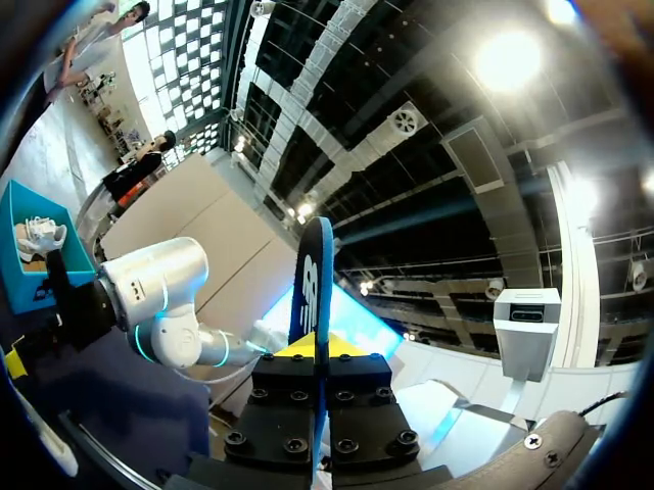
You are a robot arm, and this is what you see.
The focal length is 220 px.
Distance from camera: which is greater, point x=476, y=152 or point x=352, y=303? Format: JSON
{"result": "point x=476, y=152"}
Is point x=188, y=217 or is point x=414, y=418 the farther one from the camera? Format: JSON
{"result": "point x=188, y=217"}
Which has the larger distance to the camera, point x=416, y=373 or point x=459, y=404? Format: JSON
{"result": "point x=416, y=373"}
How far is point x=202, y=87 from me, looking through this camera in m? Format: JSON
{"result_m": 4.51}
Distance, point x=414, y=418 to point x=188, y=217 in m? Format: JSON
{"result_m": 2.38}
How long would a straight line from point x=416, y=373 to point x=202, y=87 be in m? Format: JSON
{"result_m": 8.80}
